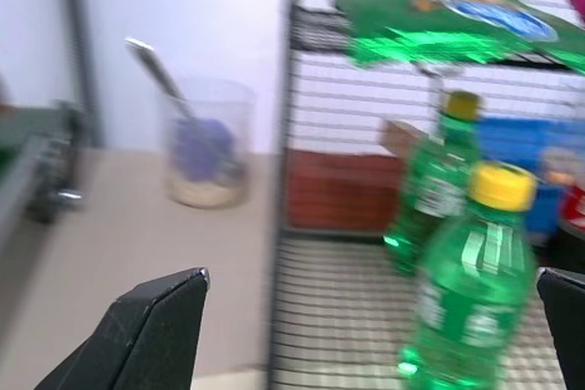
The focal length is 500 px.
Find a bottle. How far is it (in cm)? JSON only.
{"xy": [477, 266], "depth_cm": 25.7}
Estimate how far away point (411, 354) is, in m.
0.309
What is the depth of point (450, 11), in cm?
24.7
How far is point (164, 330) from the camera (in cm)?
7.9
